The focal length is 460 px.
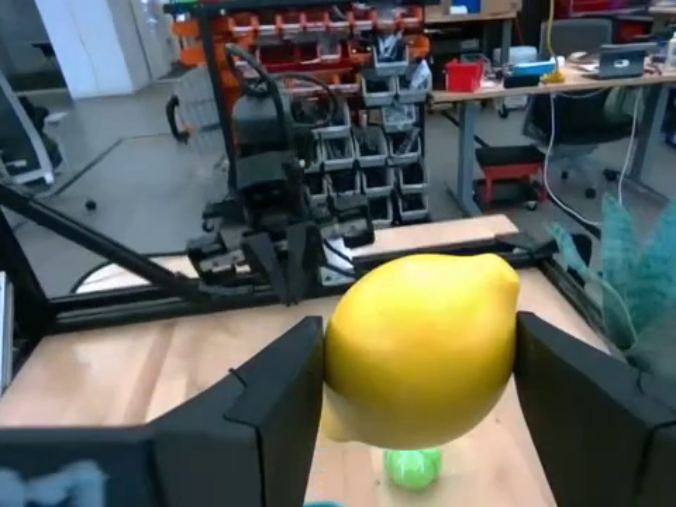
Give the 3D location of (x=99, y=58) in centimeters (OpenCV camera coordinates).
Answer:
(-229.2, -188.6, 458.6)

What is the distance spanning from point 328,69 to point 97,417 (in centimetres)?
183.0

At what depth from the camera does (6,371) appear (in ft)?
1.90

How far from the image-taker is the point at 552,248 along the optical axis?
658 millimetres

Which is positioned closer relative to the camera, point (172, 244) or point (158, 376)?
point (158, 376)

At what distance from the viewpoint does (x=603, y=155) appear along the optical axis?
3145 mm

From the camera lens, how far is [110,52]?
14.996 feet

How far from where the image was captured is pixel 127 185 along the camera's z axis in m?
3.37

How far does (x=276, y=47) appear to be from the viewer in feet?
6.62

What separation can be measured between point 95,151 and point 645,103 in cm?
414.4

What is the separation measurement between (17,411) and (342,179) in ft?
5.82

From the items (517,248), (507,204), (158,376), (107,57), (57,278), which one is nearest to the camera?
(158,376)

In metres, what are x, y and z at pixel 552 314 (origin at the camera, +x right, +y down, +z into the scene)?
(0.279, 0.079, 0.570)

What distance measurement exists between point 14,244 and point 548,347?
2.224ft

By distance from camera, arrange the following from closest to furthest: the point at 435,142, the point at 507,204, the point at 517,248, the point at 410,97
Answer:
1. the point at 517,248
2. the point at 410,97
3. the point at 507,204
4. the point at 435,142

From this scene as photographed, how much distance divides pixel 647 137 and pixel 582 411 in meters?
3.32

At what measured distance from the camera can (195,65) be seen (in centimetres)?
249.3

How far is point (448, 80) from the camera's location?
2094mm

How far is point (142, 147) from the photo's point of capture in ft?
13.66

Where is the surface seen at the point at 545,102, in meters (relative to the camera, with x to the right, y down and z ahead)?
(1.213, -0.882, 2.562)

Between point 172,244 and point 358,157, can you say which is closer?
point 358,157

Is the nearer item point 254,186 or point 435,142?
point 254,186

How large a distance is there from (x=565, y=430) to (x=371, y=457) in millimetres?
391
